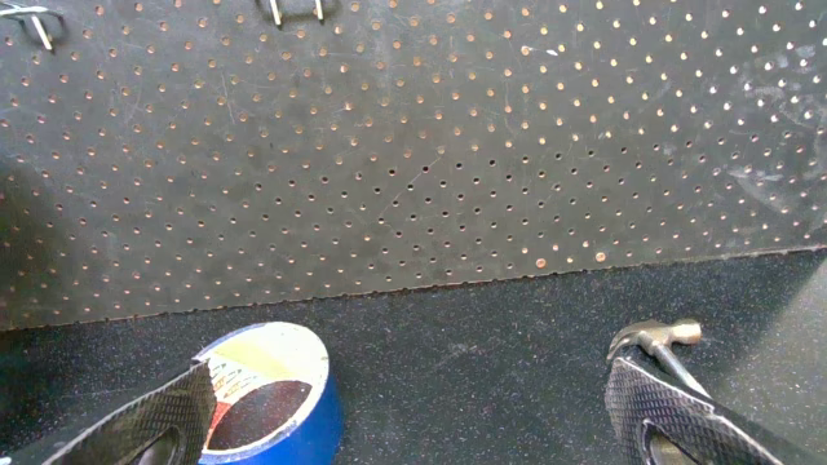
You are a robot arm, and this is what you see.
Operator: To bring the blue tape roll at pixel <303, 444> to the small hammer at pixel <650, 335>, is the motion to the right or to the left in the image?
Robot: Right.
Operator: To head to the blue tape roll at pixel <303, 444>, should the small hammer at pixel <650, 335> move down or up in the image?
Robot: Down.
